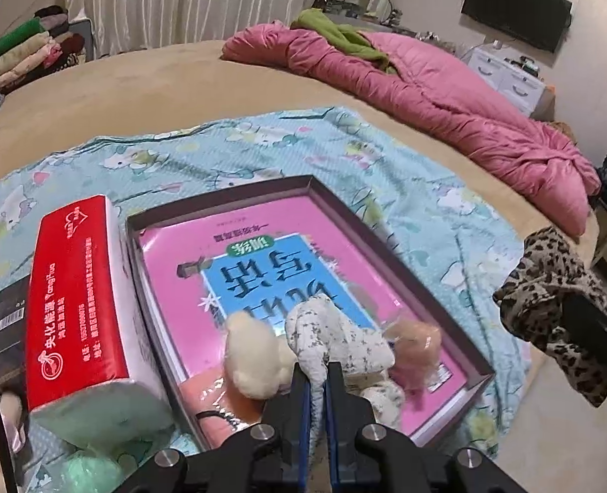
From the camera's point of view, is the point at column 376, row 136 or the point at column 438, row 425 farther away?
[A] the point at column 438, row 425
[B] the point at column 376, row 136
Answer: B
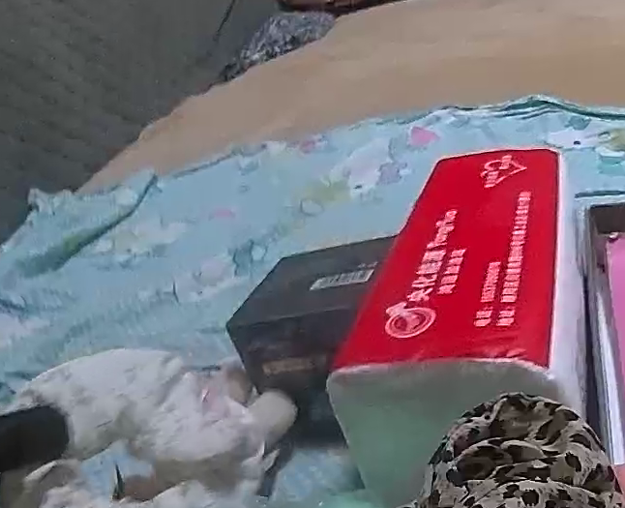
From the camera's point of view, is the point at column 37, row 370 or the point at column 282, row 276 farther away?
[A] the point at column 282, row 276
[B] the point at column 37, row 370
Answer: B
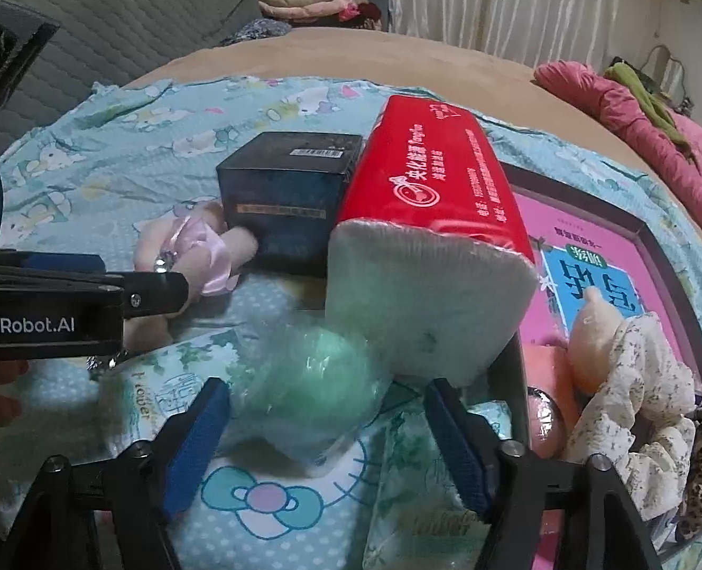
From the camera's point of view, is the point at column 361, row 83 or the point at column 450, row 282 farther away?
[A] the point at column 450, row 282
[B] the point at column 361, row 83
Answer: B
